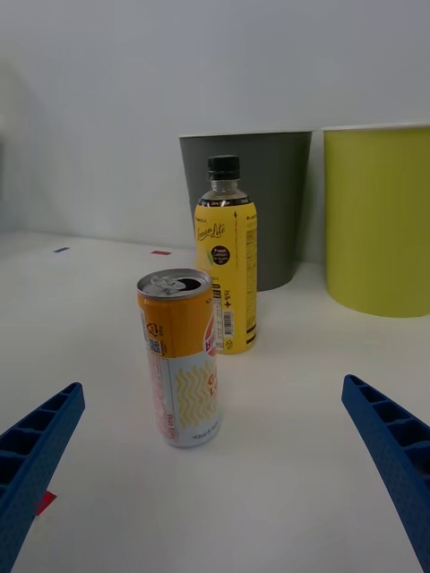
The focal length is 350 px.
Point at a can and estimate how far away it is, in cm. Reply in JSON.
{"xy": [176, 315], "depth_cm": 22.5}
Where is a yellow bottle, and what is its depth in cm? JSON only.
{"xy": [224, 226], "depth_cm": 33.3}
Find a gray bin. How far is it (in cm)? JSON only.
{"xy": [275, 174], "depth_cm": 46.4}
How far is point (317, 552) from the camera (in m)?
0.204
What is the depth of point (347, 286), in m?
0.474
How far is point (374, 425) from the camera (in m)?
0.117
